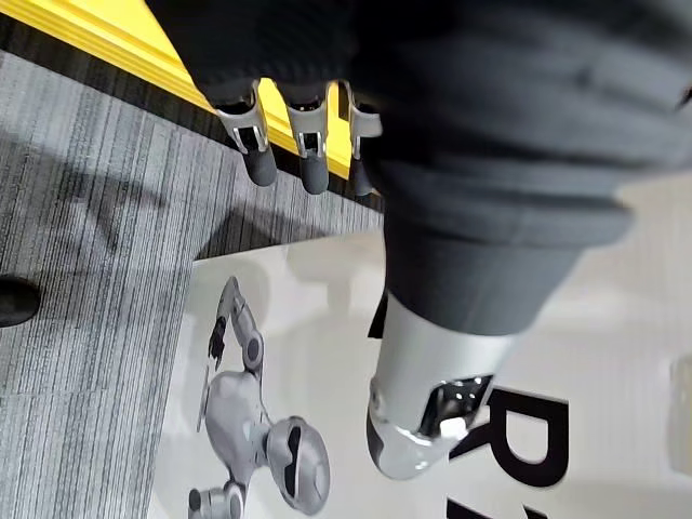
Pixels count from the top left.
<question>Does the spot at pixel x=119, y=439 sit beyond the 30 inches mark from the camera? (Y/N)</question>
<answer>N</answer>
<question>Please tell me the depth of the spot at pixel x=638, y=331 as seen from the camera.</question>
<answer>5.8 inches</answer>
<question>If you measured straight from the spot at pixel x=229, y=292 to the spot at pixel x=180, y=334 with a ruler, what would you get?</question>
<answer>7.4 inches</answer>
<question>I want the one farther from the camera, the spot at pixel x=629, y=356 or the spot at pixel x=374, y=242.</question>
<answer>the spot at pixel x=374, y=242</answer>
